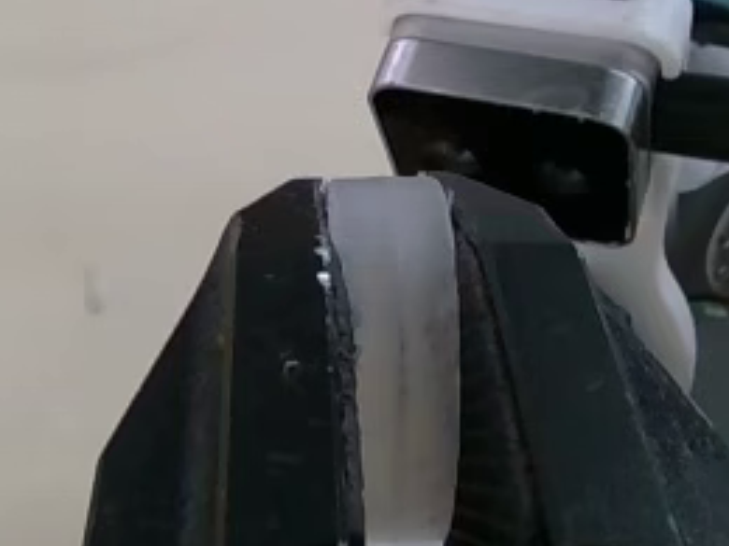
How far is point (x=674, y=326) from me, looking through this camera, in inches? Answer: 7.9in
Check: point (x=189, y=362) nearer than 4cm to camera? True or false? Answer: false
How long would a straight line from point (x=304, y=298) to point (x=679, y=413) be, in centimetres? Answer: 2.5cm
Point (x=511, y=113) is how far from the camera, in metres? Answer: 0.159m
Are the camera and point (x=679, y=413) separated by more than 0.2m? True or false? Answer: false
